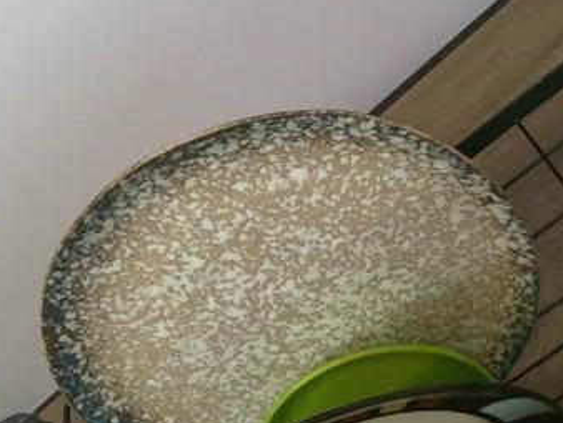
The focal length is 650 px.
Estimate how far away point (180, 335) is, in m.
0.37
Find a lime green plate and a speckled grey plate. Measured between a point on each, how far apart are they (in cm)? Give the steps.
Lime green plate: at (377, 370), depth ≈ 35.8 cm
Speckled grey plate: at (280, 243), depth ≈ 34.5 cm
Difference in the image plane ≈ 8.7 cm
Depth difference = 35.8 - 34.5 = 1.3 cm
Total distance = √(difference in the image plane² + depth difference²) = √(8.7² + 1.3²) = 8.8 cm
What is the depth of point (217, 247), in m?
0.34
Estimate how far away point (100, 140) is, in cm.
63.4
